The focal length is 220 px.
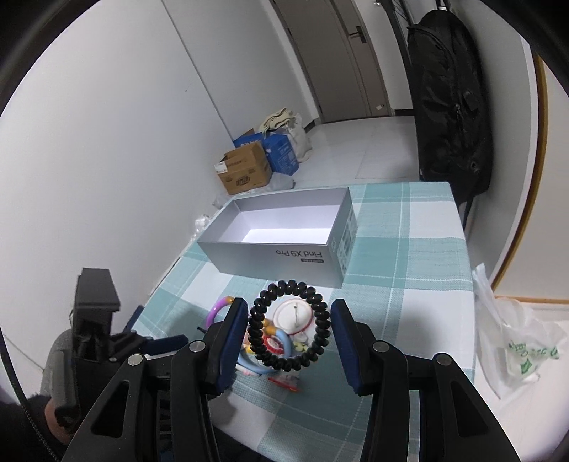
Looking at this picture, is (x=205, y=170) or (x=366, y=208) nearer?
(x=366, y=208)

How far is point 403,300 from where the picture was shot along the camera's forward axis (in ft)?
0.59

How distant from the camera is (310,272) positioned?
21.6cm

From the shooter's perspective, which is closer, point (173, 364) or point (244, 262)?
point (173, 364)

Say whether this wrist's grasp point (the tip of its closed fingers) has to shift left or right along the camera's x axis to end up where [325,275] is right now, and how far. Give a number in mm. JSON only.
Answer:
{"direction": "right", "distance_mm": 33}

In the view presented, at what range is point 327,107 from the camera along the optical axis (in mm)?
2118

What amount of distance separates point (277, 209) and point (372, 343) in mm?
252

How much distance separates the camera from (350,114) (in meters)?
2.07

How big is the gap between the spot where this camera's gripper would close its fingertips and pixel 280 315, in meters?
0.10

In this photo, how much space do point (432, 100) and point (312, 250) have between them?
37.7 cm

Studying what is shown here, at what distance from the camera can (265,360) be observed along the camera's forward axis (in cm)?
11.3

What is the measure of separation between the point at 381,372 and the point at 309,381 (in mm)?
121

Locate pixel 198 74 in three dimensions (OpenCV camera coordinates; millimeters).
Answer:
(-571, -1079, 966)

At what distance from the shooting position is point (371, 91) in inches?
69.29

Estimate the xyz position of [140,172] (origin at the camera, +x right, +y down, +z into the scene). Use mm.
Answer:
(-716, -356, 828)

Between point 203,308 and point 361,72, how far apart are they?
247.8 cm

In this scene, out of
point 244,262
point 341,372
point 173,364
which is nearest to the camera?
point 173,364

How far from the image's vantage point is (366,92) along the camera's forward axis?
1793 millimetres

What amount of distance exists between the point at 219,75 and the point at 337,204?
1500 millimetres

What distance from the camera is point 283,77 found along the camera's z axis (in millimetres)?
1708

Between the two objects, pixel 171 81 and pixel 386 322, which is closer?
pixel 386 322

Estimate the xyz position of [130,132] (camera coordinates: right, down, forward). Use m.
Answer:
(-0.760, -0.544, 0.728)

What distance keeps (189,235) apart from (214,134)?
2.113 ft

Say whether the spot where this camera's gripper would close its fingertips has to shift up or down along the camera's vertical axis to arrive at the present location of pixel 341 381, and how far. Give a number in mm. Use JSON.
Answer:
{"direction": "down", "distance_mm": 71}

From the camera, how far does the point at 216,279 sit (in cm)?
29.9

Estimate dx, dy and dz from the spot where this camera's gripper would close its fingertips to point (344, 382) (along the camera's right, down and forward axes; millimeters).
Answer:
(43, 72, 19)

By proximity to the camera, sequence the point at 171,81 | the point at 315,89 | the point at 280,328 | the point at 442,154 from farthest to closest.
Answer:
the point at 315,89 > the point at 171,81 > the point at 442,154 > the point at 280,328
